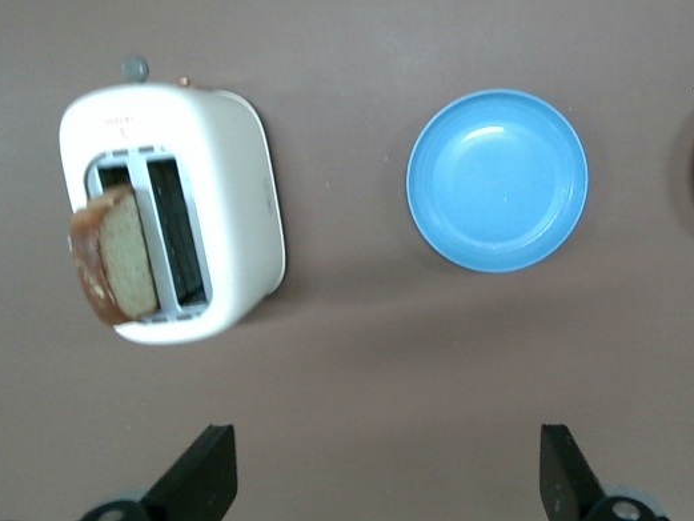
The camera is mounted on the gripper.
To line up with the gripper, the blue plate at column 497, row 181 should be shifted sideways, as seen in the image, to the left.
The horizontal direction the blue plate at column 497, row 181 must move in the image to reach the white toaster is left.
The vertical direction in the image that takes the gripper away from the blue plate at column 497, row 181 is down.
